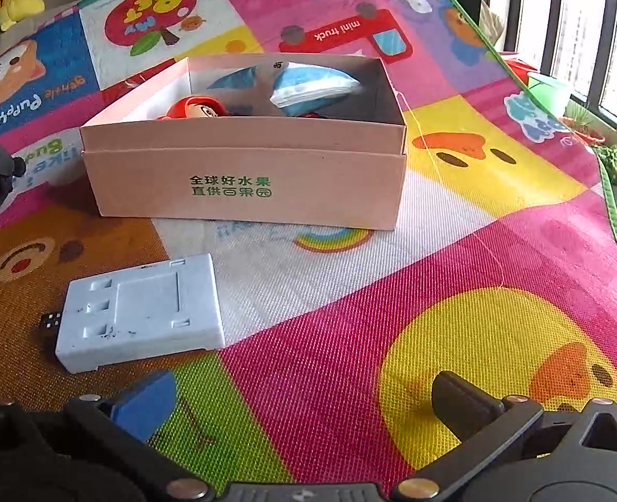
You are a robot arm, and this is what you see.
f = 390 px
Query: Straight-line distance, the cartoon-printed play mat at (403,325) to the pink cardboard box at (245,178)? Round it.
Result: 12 centimeters.
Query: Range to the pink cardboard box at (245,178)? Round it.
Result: 22 centimeters.
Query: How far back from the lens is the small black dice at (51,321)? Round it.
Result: 16 centimeters.
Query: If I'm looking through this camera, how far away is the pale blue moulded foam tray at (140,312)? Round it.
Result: 16 centimeters.
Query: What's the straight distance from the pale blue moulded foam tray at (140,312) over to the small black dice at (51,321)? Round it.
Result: 5 centimeters.
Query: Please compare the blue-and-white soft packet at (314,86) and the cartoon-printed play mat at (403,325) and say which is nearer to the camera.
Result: The cartoon-printed play mat.
